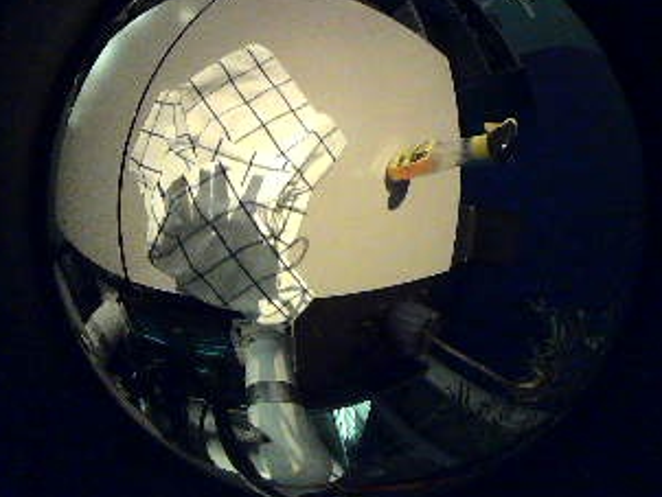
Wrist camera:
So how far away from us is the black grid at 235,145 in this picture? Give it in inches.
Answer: Close to 7.2 in.
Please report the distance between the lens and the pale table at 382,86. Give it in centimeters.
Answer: The pale table at 382,86 sits about 21.9 cm away.
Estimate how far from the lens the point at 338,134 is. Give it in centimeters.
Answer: I'd say 22.0 cm.
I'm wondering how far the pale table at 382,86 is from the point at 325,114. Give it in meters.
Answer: My estimate is 0.161 m.
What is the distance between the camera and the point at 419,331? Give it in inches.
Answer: Depth: 45.6 in.
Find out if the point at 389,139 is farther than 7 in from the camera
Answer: yes
